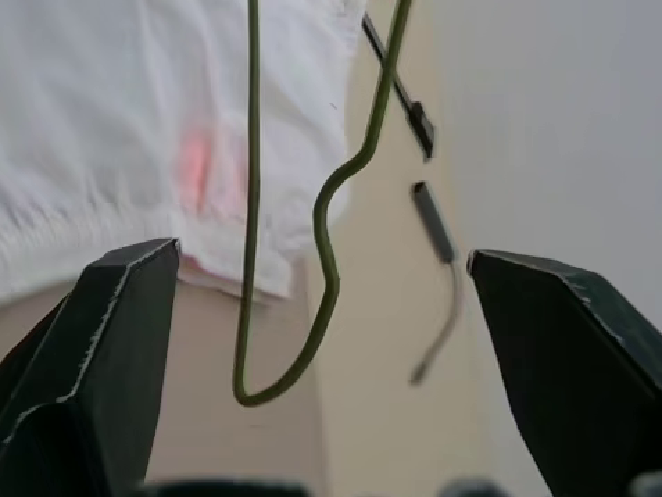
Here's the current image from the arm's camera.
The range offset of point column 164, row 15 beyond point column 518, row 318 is 17.2 cm.
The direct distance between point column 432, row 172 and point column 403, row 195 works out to 8.5 cm.
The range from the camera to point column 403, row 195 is 52.7 cm.
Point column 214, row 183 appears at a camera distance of 27.1 cm.
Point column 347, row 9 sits 44.8 cm from the camera.
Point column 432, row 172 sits 59.6 cm from the camera.
